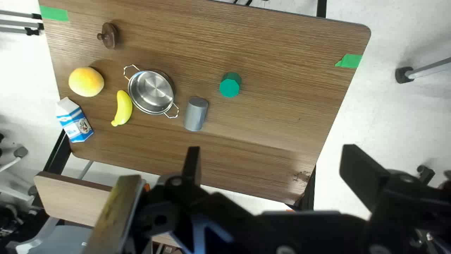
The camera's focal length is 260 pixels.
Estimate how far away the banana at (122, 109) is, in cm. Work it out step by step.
Real span ≈ 7.4 cm
Edge pixels: (119, 124), (126, 92)
Span in pixels = √((126 - 119)² + (124 - 92)²) = 33 px
Depth = focal length × real span / span in pixels = 260 × 7.4 / 33 = 58.3 cm
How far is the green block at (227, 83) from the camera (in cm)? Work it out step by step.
Real span ≈ 3.8 cm
Edge pixels: (220, 82), (239, 86)
Span in pixels = √((239 - 220)² + (86 - 82)²) = 19 px
Depth = focal length × real span / span in pixels = 260 × 3.8 / 19 = 52.0 cm
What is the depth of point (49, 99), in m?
1.603
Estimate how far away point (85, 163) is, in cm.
177.3
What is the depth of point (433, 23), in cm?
104.2
